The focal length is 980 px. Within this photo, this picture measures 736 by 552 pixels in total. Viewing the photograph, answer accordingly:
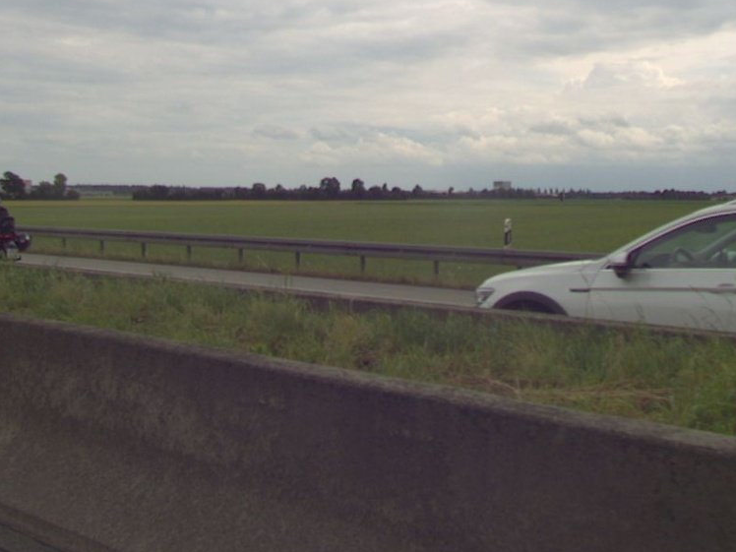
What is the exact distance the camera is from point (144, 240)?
2604 cm

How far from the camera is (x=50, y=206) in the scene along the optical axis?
19780mm

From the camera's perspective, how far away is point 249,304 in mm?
15094

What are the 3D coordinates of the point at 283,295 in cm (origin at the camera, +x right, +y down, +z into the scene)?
(-144, 32, 1701)

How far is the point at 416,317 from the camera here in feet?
45.3

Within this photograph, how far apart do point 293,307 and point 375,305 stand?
1.39m

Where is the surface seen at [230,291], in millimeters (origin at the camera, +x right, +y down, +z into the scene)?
(-2463, 260, 17722)

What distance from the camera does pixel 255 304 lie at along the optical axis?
597 inches

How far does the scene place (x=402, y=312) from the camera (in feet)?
46.9

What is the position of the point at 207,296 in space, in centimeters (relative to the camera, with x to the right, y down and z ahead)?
(-268, 32, 1642)

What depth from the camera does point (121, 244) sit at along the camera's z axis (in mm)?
26514

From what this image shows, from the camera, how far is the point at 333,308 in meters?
14.9

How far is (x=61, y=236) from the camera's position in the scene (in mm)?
19615
